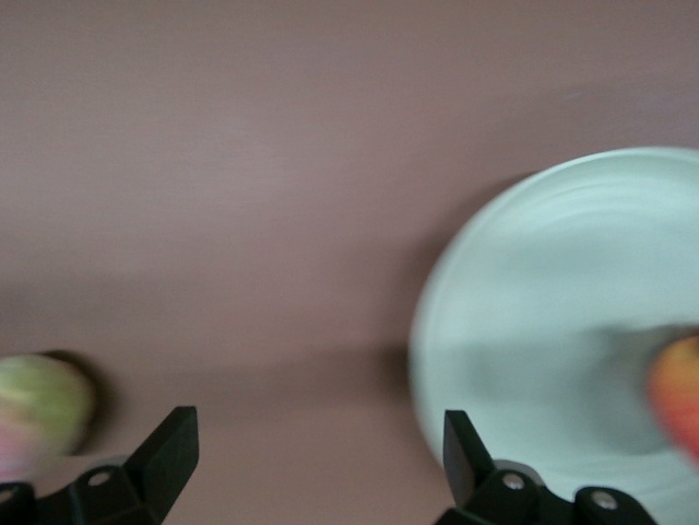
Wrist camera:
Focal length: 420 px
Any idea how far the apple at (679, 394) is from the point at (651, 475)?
76 millimeters
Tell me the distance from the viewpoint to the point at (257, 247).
271 millimeters
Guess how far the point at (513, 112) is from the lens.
245 millimeters
